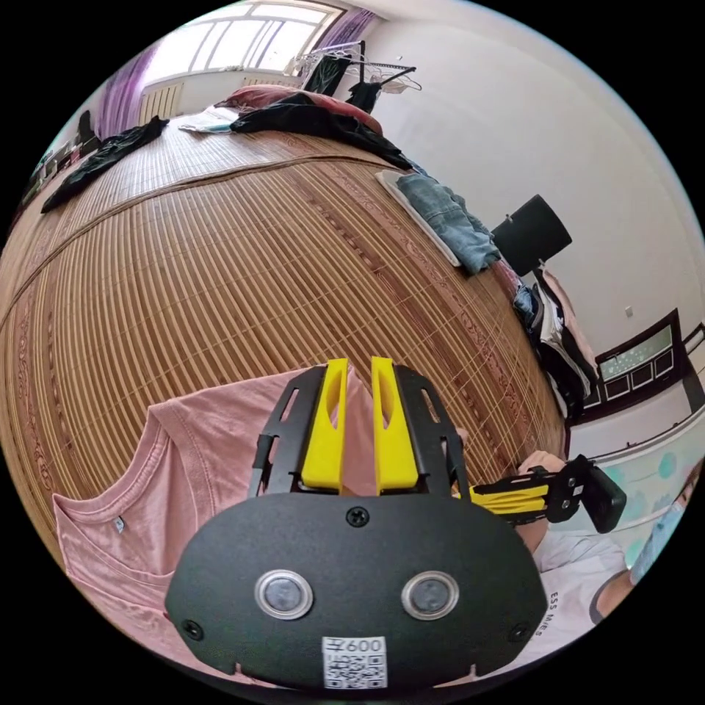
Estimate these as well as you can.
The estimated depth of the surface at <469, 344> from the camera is 0.552 metres.
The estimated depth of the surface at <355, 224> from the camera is 0.515 metres.
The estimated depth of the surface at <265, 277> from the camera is 0.376 metres.
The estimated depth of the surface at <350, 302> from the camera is 0.437 metres.
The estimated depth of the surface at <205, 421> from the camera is 0.248 metres.
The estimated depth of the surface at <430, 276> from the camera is 0.565 metres.
